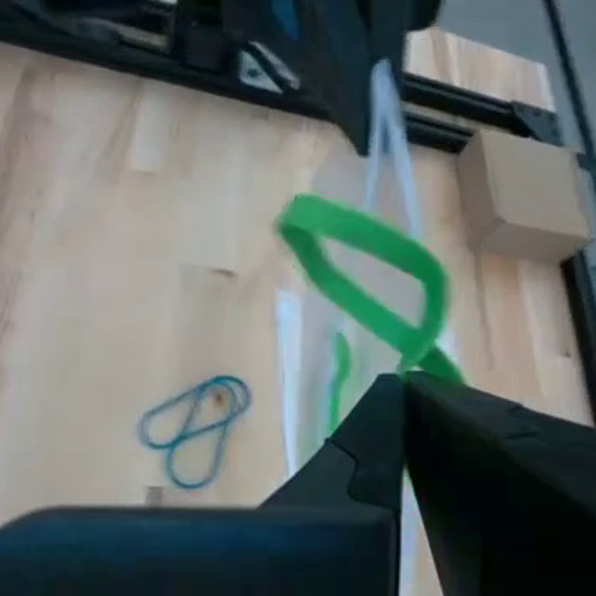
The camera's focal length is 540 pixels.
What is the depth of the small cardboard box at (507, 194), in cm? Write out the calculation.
True size ≈ 11.7 cm
Edges: (459, 186), (583, 207)
Size in pixels = √((583 - 459)² + (207 - 186)²) = 126 px
Depth = focal length · true size / size in pixels = 540 · 11.7 / 126 = 50.1 cm
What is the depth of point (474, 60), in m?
0.620
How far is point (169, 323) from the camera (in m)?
0.373
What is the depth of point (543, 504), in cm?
5.3
